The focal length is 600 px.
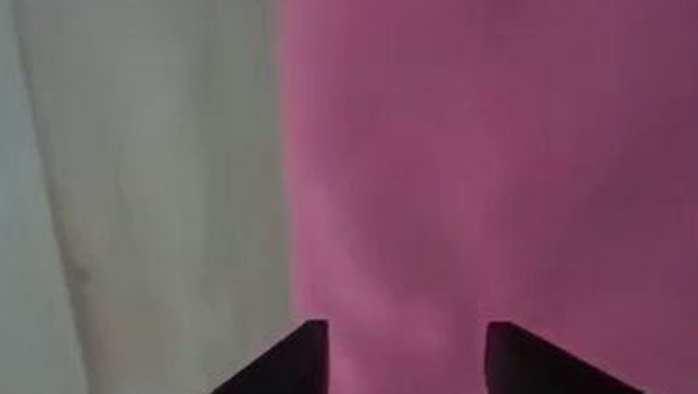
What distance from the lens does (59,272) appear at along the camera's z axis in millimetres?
201

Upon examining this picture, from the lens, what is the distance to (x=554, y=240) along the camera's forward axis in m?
0.137

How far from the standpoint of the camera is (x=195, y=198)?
176 millimetres

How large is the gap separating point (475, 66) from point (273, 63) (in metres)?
0.053

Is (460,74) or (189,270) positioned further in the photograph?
(189,270)

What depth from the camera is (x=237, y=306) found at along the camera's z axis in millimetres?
175

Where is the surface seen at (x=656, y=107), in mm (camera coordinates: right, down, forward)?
(66, -19, 126)

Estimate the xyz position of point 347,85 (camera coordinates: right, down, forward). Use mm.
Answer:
(0, -28, 152)

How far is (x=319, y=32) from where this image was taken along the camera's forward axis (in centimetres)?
15.4

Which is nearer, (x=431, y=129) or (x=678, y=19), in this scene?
(x=678, y=19)

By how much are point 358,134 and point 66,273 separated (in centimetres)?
11.5

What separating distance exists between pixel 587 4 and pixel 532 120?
26mm

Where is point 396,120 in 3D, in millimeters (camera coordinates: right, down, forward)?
(12, -19, 148)

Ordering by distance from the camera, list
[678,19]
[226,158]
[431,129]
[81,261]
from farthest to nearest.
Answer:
[81,261]
[226,158]
[431,129]
[678,19]

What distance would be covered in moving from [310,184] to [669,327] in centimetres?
9.4

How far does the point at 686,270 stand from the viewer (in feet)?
0.418

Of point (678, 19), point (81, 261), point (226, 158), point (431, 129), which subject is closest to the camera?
point (678, 19)

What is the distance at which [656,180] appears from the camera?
128 mm

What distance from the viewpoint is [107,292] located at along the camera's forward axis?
19.4cm

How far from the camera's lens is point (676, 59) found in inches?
4.87

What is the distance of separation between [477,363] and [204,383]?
8.8 centimetres

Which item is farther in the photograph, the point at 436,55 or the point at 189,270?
the point at 189,270
